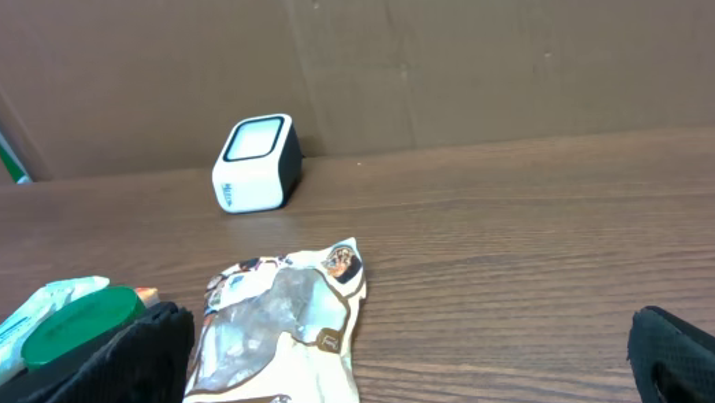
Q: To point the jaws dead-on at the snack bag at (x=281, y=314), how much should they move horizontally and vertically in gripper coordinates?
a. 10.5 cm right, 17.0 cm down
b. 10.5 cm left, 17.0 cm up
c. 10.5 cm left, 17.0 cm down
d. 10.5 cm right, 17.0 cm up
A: c
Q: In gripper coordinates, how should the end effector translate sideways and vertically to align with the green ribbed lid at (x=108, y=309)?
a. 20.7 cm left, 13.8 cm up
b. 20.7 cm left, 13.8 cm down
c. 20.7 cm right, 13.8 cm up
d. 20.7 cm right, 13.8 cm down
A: b
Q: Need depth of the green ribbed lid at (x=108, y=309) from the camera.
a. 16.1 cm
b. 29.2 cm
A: b
